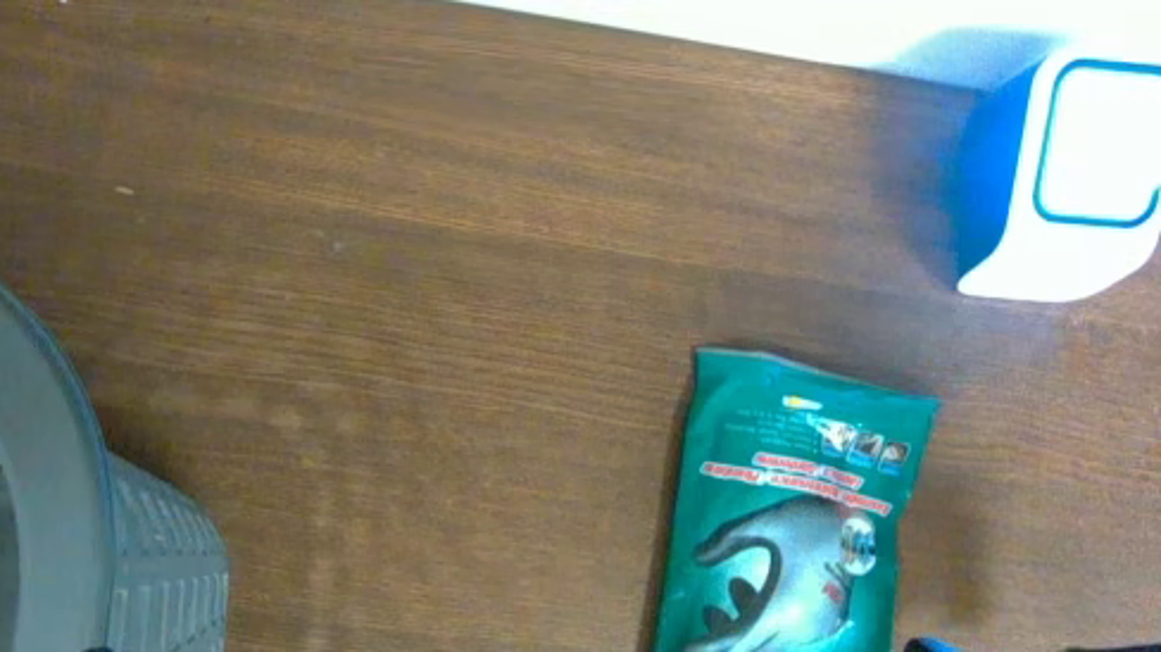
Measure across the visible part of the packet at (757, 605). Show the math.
Real span ≈ 12.7 cm
Opposite edges: (661, 593), (890, 623)
Span in the image = √((890 − 661)² + (623 − 593)²) = 231 px
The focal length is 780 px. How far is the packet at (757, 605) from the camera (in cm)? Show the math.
Distance from the camera = focal length × real span / span in the image = 780 × 12.7 / 231 = 42.9 cm
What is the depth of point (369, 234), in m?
0.455
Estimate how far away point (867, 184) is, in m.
0.485
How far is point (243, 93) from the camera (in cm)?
46.2
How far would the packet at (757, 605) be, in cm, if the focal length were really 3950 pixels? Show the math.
Distance from the camera = focal length × real span / span in the image = 3950 × 12.7 / 231 = 217.2 cm
